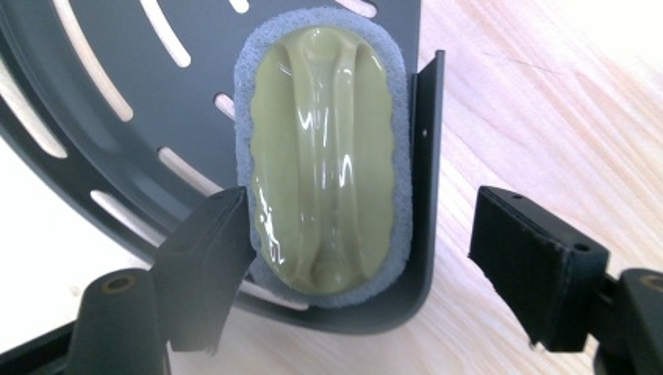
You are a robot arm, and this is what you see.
Give a pixel on a slotted tray, and its distance along the optical axis in cm.
102,147, 17.2 centimeters

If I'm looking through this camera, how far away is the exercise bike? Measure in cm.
I'd need a view that shows the exercise bike, and this one doesn't.

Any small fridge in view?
No

I want to know how far the scrubber @ 326,157 is from pixel 602,99. Measure in cm.
It comes to 16.2 centimeters.

Estimate the camera's range to pixel 322,247. Measure in cm.
Maybe 14.1 centimeters.

